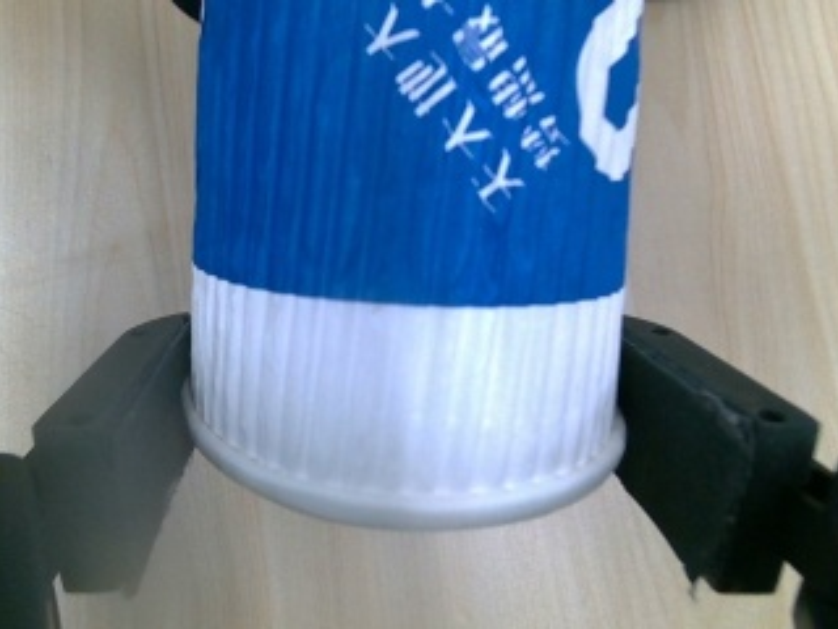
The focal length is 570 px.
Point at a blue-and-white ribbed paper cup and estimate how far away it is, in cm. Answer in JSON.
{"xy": [415, 124], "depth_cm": 5.9}
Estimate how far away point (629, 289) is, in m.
0.180
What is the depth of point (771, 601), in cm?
16.8
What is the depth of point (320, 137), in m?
0.060
